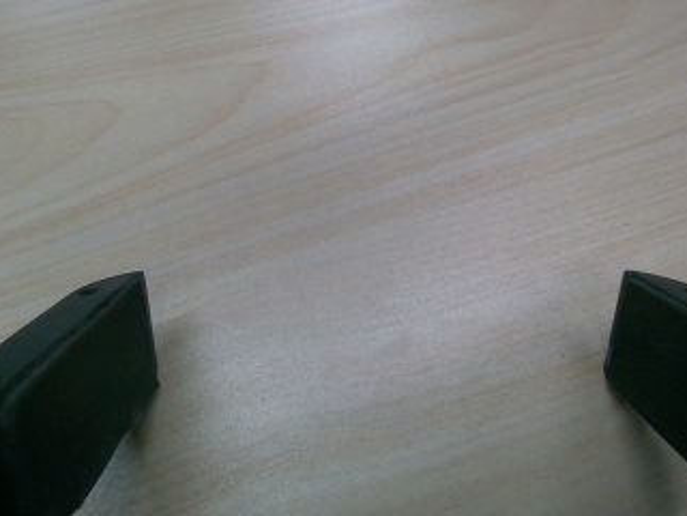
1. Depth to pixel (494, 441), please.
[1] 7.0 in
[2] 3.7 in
2
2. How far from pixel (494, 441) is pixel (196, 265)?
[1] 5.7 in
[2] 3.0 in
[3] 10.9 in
2
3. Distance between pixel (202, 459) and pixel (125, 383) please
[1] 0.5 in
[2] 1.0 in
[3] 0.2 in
2
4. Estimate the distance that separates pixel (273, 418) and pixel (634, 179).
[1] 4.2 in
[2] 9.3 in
1
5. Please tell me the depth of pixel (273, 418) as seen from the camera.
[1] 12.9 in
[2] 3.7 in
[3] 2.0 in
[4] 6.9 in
2
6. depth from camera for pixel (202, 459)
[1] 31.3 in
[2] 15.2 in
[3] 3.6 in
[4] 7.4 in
3
